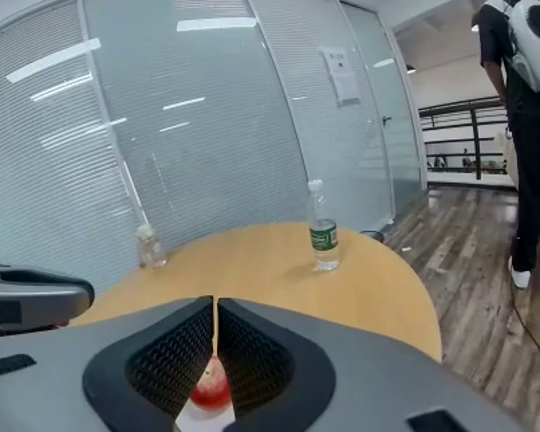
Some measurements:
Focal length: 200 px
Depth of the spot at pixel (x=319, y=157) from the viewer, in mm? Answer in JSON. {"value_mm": 1432}
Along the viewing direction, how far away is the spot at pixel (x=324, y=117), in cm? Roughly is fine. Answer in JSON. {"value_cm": 142}
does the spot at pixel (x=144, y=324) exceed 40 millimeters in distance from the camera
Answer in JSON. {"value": true}
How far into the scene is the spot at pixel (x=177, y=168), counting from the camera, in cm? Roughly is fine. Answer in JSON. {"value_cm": 93}
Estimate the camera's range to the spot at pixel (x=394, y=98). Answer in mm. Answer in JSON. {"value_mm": 1976}
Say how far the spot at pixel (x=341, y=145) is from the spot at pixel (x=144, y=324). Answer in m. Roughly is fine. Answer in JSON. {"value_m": 1.70}
